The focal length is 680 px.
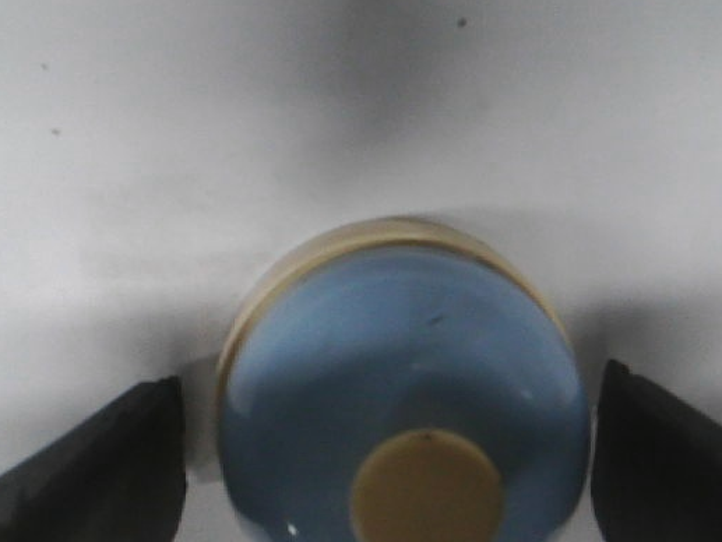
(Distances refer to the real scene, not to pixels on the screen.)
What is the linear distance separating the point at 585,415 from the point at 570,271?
0.107ft

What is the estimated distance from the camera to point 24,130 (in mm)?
121

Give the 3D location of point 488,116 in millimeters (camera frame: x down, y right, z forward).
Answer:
(-28, 23, 122)

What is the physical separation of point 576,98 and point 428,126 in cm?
2.7

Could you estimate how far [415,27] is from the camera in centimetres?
11.9

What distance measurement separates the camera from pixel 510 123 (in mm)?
123

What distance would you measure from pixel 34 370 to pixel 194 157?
4.9 centimetres

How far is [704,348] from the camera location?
13.2 centimetres

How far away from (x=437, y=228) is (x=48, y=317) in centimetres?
7.2

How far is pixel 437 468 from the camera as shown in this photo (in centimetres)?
8.9

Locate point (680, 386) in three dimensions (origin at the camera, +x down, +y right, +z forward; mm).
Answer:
(23, 63, 133)

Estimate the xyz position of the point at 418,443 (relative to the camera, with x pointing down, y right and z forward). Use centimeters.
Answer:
(2.2, 0.7, 8.9)

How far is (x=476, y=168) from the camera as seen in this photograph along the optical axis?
12.4 cm

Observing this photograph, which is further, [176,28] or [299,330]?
[176,28]

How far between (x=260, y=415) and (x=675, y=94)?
9.2 cm

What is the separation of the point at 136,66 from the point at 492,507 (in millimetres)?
91

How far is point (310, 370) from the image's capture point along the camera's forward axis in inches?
3.72

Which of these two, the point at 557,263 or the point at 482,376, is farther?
the point at 557,263

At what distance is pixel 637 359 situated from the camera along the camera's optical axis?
0.132 metres

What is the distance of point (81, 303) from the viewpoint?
0.127 metres

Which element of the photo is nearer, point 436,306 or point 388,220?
point 436,306
